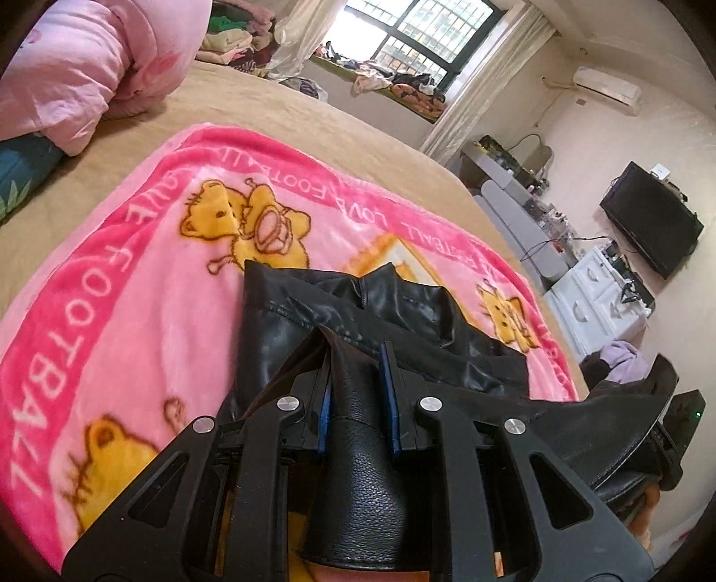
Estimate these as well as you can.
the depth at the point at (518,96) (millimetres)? 2029 millimetres
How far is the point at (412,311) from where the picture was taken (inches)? 15.5 inches
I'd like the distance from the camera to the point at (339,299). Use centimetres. 29.1 centimetres
